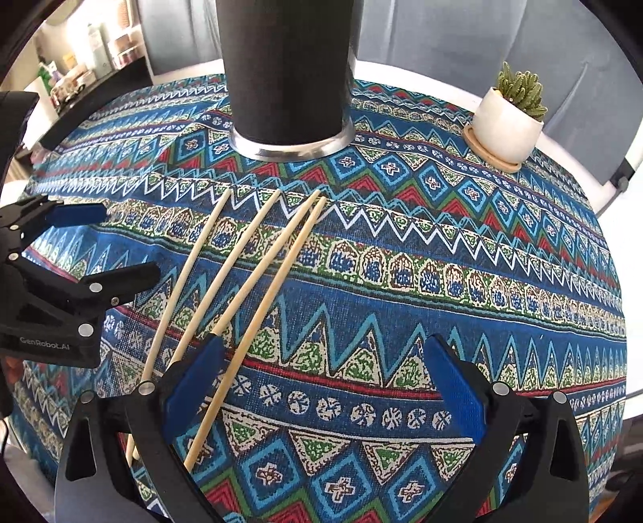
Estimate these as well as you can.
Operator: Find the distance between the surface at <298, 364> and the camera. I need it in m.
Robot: Approx. 0.11m
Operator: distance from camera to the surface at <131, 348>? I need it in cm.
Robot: Approx. 11cm
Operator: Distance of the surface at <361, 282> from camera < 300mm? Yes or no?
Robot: Yes
